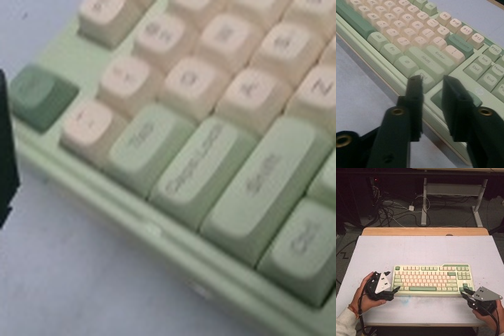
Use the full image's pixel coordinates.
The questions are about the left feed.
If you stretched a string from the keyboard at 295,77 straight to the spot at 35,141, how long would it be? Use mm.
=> 86
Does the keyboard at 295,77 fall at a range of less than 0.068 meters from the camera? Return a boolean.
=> false
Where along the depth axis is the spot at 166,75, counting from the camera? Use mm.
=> 171
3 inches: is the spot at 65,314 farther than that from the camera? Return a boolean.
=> true
